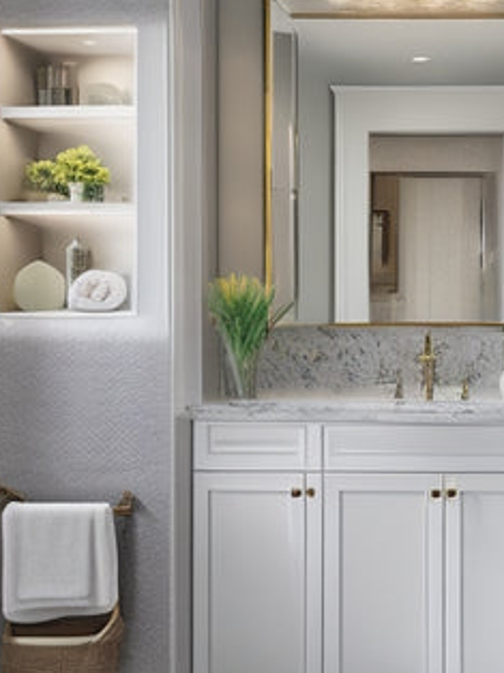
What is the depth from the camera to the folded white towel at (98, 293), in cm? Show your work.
Edges: (67, 291), (128, 291)
Physical span parallel to the image plane ≈ 18.4 cm
Apparent span = 128 − 67 = 61 px
Focal length ≈ 1130 px
Distance from the camera = focal length × physical span ÷ apparent span = 1130 × 18.4 ÷ 61 = 340.9 cm
